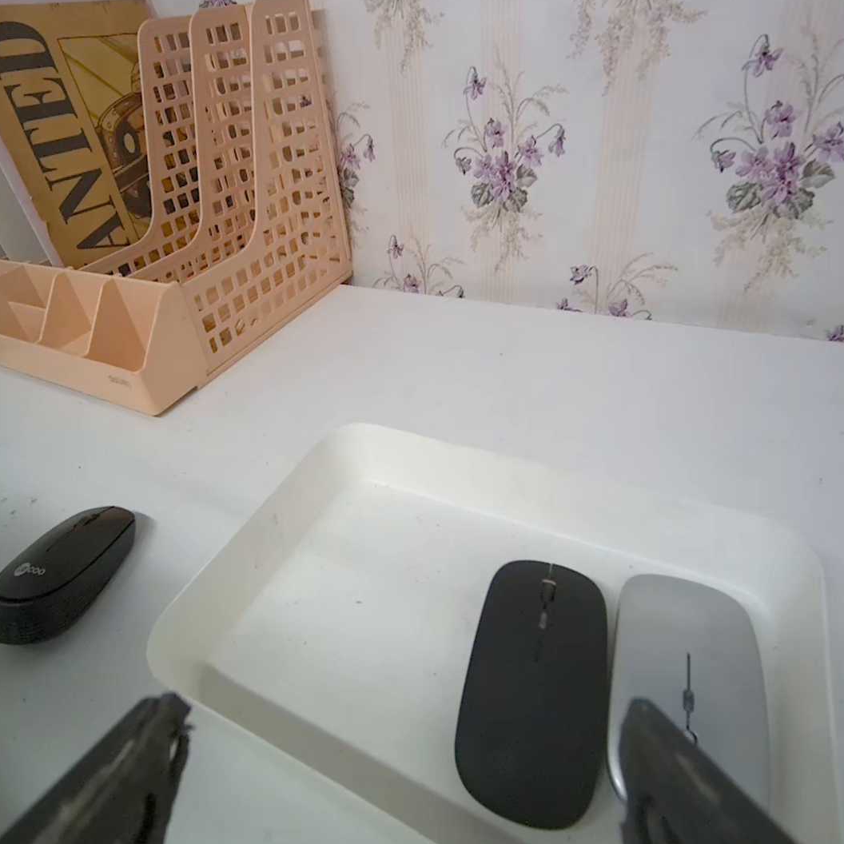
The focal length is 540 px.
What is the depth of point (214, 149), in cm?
58.5
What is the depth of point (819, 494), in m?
0.320
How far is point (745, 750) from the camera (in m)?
0.207
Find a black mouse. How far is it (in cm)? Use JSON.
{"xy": [530, 741], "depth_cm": 21.9}
